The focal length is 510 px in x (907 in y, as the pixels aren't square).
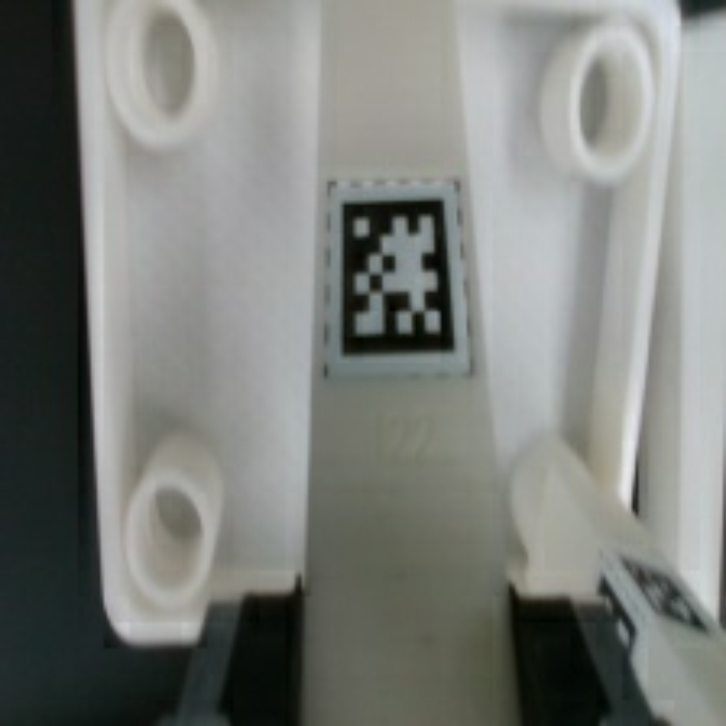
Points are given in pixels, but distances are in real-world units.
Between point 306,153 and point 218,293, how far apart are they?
49 mm

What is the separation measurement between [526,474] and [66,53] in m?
0.214

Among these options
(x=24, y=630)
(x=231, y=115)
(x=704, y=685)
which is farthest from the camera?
(x=24, y=630)

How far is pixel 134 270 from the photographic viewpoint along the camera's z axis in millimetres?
209

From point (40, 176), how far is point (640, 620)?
23.2 cm

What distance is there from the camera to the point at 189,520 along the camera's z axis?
0.221 m

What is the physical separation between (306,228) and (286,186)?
0.041ft

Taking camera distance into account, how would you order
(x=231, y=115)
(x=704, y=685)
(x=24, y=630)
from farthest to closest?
(x=24, y=630)
(x=231, y=115)
(x=704, y=685)

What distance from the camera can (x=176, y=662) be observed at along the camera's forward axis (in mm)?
239

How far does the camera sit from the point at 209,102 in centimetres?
18.9

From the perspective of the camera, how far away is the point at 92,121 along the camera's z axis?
178 mm

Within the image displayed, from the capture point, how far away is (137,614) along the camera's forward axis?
0.199m

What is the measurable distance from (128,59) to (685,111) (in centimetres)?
20.8

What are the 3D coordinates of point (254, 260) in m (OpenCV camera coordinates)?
(-0.047, -0.023, 0.213)

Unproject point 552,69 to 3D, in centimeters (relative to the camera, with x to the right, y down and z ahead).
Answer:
(7.4, -6.5, 20.7)

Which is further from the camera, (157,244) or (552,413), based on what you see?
(552,413)

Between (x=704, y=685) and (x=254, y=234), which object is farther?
(x=254, y=234)

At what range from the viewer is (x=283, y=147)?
20.7cm

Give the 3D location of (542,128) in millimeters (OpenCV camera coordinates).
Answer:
(73, -54, 213)

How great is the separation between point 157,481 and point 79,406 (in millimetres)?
46

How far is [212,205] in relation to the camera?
0.208 m

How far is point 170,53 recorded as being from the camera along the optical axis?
197mm
